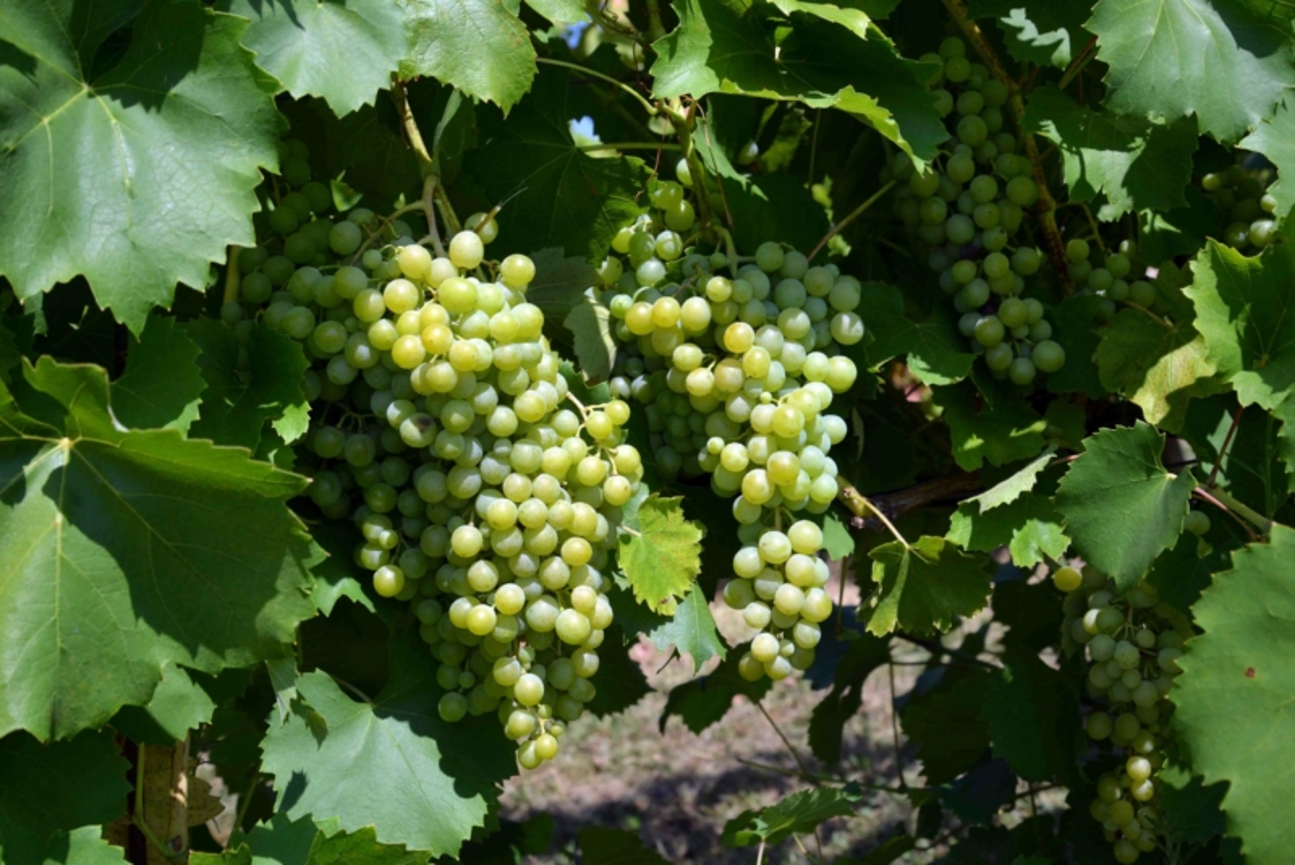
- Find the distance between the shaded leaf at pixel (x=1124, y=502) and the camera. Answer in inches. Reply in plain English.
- The shaded leaf at pixel (x=1124, y=502) sits about 29.7 inches away.
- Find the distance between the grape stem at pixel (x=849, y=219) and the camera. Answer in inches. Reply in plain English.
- The grape stem at pixel (x=849, y=219) sits about 32.1 inches away.
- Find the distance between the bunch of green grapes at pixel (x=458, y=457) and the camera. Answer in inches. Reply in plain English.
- The bunch of green grapes at pixel (x=458, y=457) sits about 28.2 inches away.
